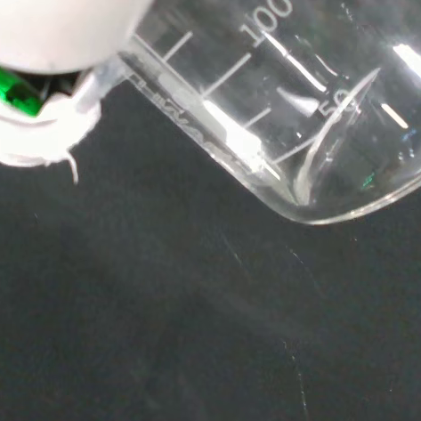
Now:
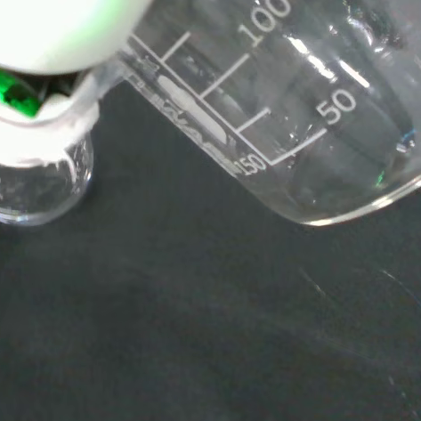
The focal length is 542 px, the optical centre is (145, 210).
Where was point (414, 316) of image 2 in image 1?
[312, 294]
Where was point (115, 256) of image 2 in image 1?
[62, 195]
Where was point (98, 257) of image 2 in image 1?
[45, 193]
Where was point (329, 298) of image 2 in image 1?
[248, 268]
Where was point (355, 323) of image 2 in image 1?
[266, 293]
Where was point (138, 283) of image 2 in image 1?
[82, 225]
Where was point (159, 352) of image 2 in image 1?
[94, 294]
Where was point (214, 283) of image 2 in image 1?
[152, 238]
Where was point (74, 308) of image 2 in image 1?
[14, 239]
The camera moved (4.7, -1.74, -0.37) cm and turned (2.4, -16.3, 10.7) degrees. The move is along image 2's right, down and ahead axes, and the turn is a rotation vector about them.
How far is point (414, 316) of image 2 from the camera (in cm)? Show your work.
Match in image 1: (312, 294)
Lens distortion: small
With the camera's turn undone = (312, 294) rotated by (-2.4, 16.3, -10.7) degrees = (522, 278)
Disparity in x = 522 - 414 = 108 px
Pixels from centre = 522 - 145 = 377 px
Depth = (focal length * move right - pixels from centre * move ahead) / disparity = (542 * 4.7 - 377 * (-0.37)) / 108 = (2547.4 - (-139.49)) / 108 = 2686.89 / 108 = 24.9 cm
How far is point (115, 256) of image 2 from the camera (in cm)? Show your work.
Match in image 1: (62, 195)
Lens distortion: small
With the camera's turn undone = (62, 195) rotated by (-2.4, 16.3, -10.7) degrees = (217, 219)
Disparity in x = 217 - 115 = 102 px
Pixels from centre = 217 - 145 = 72 px
Depth = (focal length * move right - pixels from centre * move ahead) / disparity = (542 * 4.7 - 72 * (-0.37)) / 102 = (2547.4 - (-26.64)) / 102 = 2574.04 / 102 = 25.2 cm
